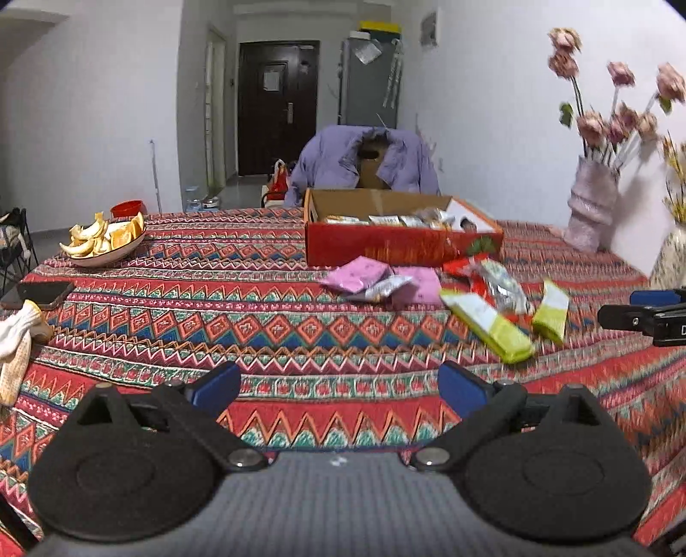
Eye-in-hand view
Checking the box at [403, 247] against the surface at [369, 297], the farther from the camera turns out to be the box at [403, 247].
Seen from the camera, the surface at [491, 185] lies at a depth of 1.344 m.
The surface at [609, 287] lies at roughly 0.492 m from the camera.
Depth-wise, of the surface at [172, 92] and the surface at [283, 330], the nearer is the surface at [283, 330].
